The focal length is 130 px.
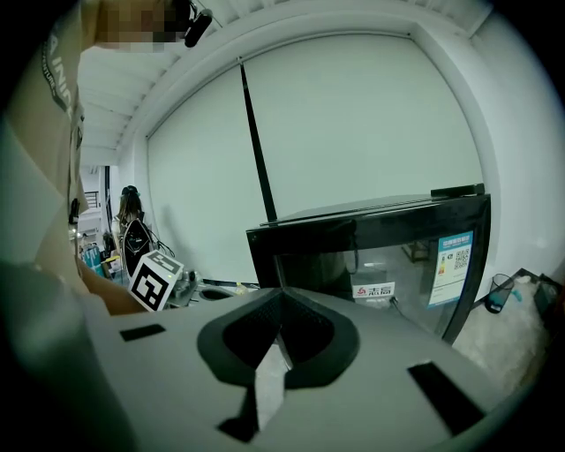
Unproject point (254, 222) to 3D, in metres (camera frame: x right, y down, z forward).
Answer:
(-0.195, -0.003, 0.937)

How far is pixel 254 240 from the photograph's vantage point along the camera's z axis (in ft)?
0.672

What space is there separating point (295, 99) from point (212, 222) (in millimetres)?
1150

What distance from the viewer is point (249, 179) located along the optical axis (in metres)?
0.896

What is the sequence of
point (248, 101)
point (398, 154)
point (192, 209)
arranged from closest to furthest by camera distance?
point (398, 154) → point (248, 101) → point (192, 209)

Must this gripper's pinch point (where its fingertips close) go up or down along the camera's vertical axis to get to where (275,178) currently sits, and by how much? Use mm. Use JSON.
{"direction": "up", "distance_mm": 352}

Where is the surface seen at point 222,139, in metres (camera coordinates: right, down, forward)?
(-0.467, -0.655, 0.902)

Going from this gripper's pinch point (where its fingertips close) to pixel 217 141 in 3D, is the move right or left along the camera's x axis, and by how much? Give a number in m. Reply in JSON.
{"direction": "left", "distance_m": 0.514}

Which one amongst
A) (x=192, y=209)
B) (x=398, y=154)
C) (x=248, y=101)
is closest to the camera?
(x=398, y=154)

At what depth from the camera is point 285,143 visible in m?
0.814

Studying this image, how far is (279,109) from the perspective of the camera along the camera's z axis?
2.538 ft

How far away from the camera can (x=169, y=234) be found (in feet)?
4.171

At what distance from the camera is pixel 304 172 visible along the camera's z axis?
81.6cm

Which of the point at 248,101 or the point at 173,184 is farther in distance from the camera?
the point at 173,184

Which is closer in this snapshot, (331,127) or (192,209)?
(331,127)

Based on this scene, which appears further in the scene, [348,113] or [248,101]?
[248,101]

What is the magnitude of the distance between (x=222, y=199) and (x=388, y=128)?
1262 millimetres

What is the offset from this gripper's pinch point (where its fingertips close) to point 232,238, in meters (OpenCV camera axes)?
(-0.385, 0.078, 0.908)

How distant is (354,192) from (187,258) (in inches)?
64.83

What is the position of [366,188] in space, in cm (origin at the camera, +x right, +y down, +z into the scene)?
(51.3, -20.5, 70.9)

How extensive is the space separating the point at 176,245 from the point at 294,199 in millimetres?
1413

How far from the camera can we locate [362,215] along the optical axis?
14.2 cm

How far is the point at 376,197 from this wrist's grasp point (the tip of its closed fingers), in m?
0.852

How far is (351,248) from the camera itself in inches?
5.73

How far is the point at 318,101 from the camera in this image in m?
0.691

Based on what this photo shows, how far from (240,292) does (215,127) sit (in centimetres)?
133.6

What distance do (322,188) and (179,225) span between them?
4.606 feet
